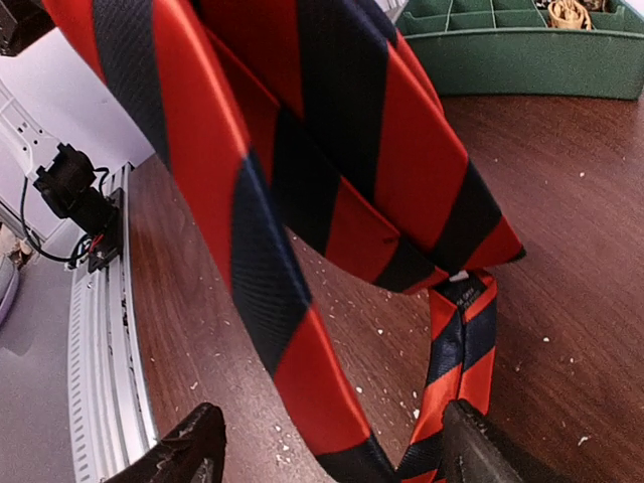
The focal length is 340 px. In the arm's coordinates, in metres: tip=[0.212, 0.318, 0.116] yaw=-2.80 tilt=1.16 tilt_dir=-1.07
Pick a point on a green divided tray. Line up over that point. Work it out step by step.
Green divided tray: pixel (475, 45)
Spot straight below the gripper: (398, 450)
Gap right in the picture ~ 0.148 m
Gap up in the picture ~ 0.310 m
Picture right, in the arm's axes = (cos(yaw), sin(yaw)) = (cos(-2.80), sin(-2.80)) = (-0.942, -0.335)
Picture up, in the arm's axes = (-sin(yaw), cos(yaw)) = (0.335, -0.942)
Move = gap right * picture right + gap up * picture up = 0.148 * (-0.942, -0.335) + 0.310 * (0.335, -0.942) = (-0.036, -0.342) m
Target = tip + move = (0.212, 0.318) + (-0.036, -0.342) = (0.176, -0.024) m
Length of the move = sqrt((-0.036)**2 + (-0.342)**2) = 0.344 m
Already lined up (within 0.02 m)? 0.344 >= 0.02, so no
